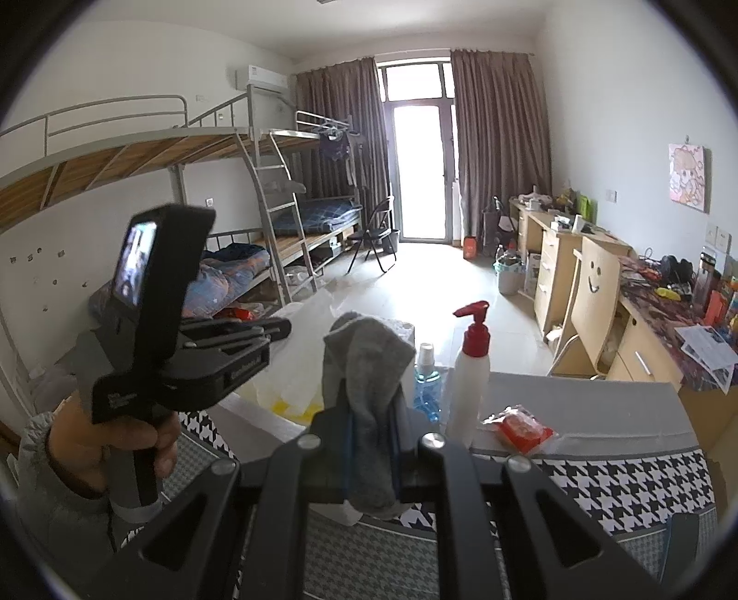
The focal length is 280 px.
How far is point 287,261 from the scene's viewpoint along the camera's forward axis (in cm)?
216.3

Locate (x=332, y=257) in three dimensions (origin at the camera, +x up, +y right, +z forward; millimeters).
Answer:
(653, -414, 3125)

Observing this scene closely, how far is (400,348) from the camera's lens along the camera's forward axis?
0.097 metres

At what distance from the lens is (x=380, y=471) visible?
88 millimetres

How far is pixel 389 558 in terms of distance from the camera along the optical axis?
0.205 meters

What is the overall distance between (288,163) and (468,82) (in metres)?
2.596

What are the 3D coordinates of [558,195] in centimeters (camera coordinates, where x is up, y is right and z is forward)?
(134.7, 212.7, 246.2)

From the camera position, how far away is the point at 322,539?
0.746ft

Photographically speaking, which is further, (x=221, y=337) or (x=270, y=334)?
(x=270, y=334)

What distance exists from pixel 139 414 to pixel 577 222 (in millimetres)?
1925

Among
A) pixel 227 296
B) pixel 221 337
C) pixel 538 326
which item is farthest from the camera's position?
pixel 538 326

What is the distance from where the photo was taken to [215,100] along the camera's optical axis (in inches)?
77.64

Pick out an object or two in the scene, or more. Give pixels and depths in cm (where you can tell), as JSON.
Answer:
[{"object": "grey mat", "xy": [600, 406], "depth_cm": 32.1}, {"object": "red packet", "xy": [521, 427], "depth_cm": 30.4}, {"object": "blue mouthwash bottle", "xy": [427, 388], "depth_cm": 33.0}, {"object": "pump bottle", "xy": [471, 379], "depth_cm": 26.0}, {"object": "grey sock", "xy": [369, 369], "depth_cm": 9.6}, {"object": "houndstooth cloth", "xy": [623, 485]}]

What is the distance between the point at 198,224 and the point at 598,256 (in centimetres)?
113.7

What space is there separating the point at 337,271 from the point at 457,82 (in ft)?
9.176

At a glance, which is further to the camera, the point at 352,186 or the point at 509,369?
the point at 352,186

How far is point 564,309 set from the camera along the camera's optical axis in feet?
4.864

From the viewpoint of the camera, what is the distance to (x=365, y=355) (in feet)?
0.319
